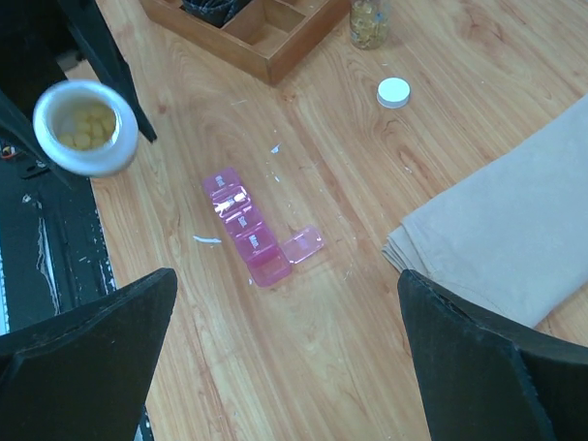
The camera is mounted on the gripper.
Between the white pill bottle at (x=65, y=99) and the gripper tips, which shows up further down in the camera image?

the gripper tips

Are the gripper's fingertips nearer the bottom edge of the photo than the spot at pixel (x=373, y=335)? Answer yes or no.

no

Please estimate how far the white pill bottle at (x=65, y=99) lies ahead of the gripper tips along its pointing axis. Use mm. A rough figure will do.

96 millimetres

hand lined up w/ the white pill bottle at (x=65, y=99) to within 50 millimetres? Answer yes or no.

no

